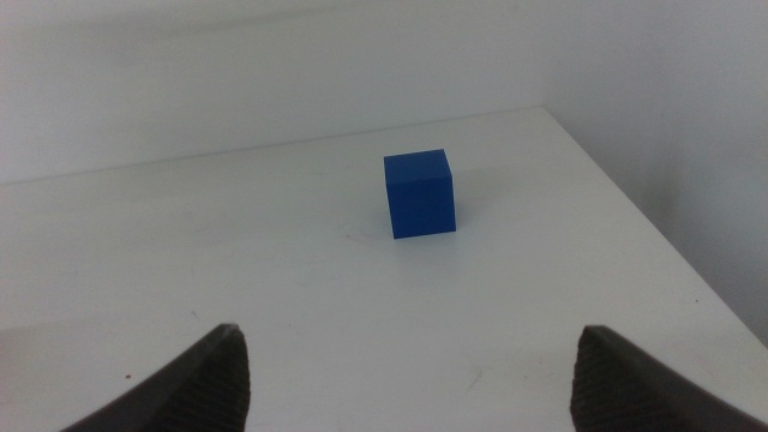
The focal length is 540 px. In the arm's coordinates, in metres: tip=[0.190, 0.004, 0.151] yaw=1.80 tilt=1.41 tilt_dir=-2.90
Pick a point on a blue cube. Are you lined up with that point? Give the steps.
Blue cube: pixel (419, 196)
Where the gripper would land if lowered vertically: below the image
Error right in the image ≈ 0.009 m
Error up in the image ≈ 0.280 m
Image right, in the arm's axes = (cos(yaw), sin(yaw)) = (cos(1.80), sin(1.80)) = (-0.227, 0.974)
Image up, in the arm's axes = (-sin(yaw), cos(yaw)) = (-0.974, -0.227)
Move = error right · image right + error up · image up = 0.009 · (-0.227, 0.974) + 0.280 · (-0.974, -0.227) = (-0.275, -0.055) m
New position = tip + move = (0.190, 0.004) + (-0.275, -0.055) = (-0.085, -0.051) m
Length of the move = √((-0.275)² + (-0.055)²) = 0.280 m
Lined up (within 0.02 m)? 0.280 ≥ 0.02, so no
